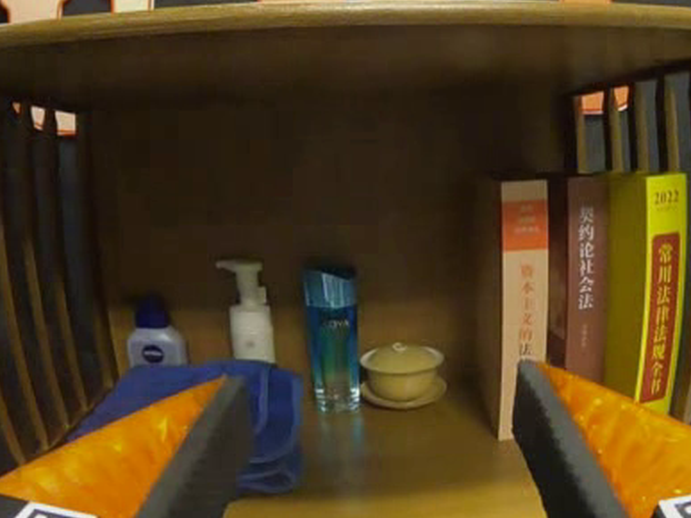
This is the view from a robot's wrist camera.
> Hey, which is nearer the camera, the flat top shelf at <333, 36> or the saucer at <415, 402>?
the flat top shelf
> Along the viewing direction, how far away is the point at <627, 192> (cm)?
43.3 cm
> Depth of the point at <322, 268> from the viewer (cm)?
57.8 cm
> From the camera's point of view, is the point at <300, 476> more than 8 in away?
yes
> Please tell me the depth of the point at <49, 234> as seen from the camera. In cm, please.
49.8 cm
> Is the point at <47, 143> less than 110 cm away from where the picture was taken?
yes
